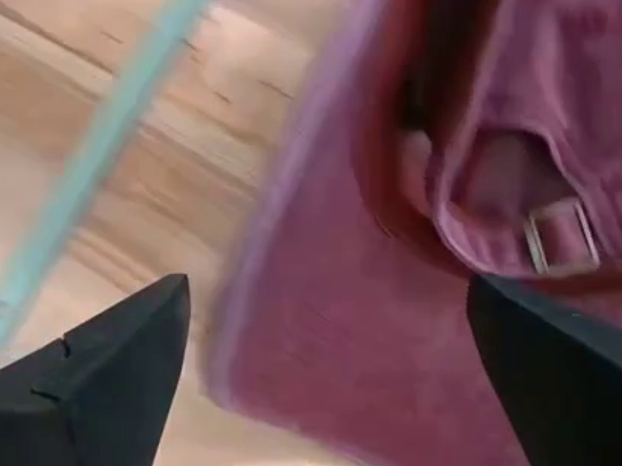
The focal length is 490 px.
**Question:** Would a 0.4 inches slot accommodate the small metal buckle widthwise?
**Answer:** no

**Question:** please estimate depth for the small metal buckle
Report lengths in inches.
**Answer:** 6.7 inches

